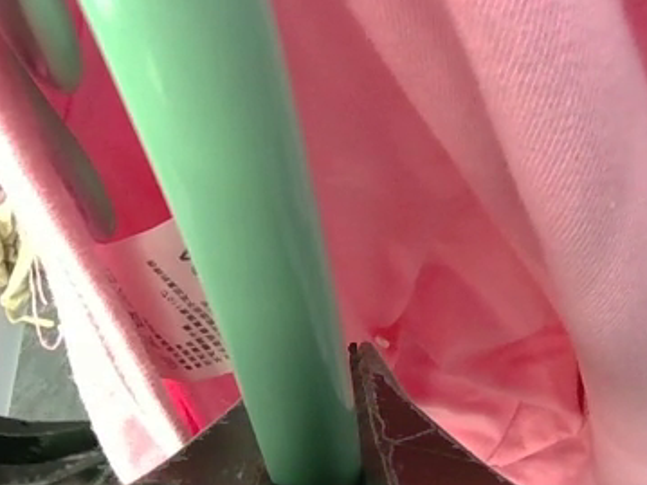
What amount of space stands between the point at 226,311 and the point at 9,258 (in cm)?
97.1

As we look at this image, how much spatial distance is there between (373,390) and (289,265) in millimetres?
50

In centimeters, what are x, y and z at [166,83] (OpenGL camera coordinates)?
(-1.3, 1.3, -6.0)

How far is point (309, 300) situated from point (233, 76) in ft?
0.08

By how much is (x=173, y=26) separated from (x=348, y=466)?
0.195 feet

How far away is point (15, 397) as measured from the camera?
89.6cm

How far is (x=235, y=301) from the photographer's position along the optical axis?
7.3 cm

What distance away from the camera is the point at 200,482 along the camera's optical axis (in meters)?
0.08

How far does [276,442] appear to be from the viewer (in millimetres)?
85

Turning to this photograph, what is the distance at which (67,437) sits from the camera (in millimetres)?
434

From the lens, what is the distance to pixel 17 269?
941 millimetres

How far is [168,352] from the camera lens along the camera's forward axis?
0.13 meters

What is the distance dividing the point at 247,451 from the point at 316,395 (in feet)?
0.05

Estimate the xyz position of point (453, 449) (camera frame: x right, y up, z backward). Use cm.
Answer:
(1.7, -2.7, -8.9)

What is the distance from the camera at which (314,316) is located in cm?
7.6

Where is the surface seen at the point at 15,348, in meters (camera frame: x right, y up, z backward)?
(-0.411, -0.142, -0.934)

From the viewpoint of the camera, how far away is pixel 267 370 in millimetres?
78
